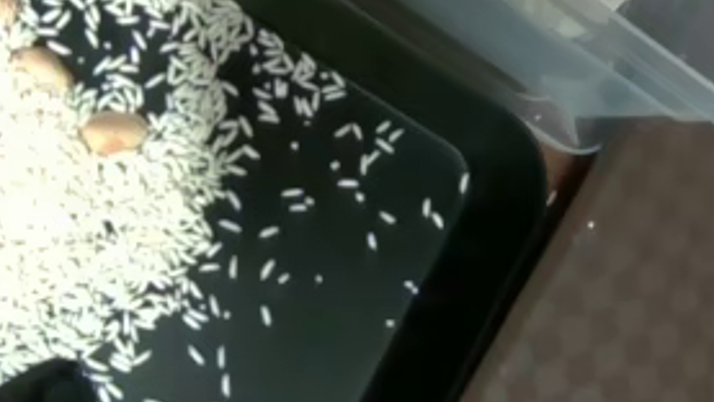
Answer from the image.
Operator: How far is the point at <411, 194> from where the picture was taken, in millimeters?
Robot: about 294 millimeters
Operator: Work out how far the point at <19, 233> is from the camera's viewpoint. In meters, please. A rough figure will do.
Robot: about 0.26 meters
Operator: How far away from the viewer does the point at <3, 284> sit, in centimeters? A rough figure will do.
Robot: about 26 centimeters
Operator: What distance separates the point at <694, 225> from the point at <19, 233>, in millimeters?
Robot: about 241 millimeters
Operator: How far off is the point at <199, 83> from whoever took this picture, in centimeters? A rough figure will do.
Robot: about 27 centimeters
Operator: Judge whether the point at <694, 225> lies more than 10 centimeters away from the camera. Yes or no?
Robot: yes
